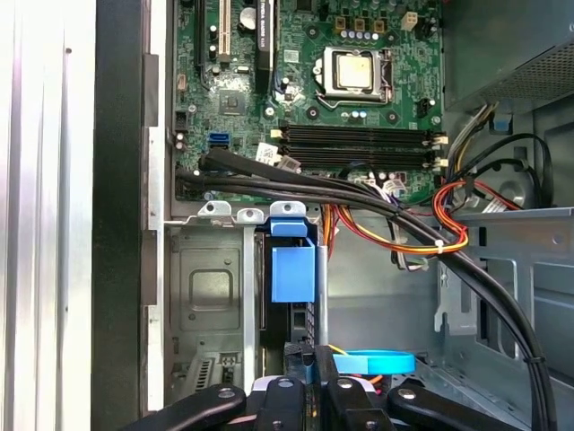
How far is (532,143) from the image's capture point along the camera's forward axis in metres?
0.355

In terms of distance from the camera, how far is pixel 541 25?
9.20 inches

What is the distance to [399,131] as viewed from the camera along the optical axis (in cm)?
32.3

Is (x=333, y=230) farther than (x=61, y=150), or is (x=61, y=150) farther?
(x=61, y=150)

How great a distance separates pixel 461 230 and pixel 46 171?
0.343 metres

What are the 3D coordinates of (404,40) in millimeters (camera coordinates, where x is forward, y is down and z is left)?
(332, -169, -110)

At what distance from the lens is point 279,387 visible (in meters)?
0.109

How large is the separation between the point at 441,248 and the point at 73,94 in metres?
0.324

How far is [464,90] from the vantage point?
317mm

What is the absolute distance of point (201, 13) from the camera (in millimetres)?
302

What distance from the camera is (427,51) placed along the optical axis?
13.21 inches

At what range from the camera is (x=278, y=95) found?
12.38 inches

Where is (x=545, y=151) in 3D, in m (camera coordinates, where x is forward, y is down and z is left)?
(0.301, -0.059, -0.222)

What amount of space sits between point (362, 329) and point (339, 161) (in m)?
0.158

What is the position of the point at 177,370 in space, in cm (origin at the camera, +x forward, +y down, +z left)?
(29.9, 12.7, 9.3)

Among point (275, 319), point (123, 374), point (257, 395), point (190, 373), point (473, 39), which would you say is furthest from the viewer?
point (473, 39)

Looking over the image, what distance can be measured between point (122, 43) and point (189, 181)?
0.435ft

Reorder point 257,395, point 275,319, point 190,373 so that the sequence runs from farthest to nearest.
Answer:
point 190,373 > point 275,319 > point 257,395

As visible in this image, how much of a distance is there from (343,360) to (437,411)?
6.4 centimetres

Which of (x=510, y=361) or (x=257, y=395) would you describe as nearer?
(x=257, y=395)

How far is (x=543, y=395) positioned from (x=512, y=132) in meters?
0.256

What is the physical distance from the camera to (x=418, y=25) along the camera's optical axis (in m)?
0.333
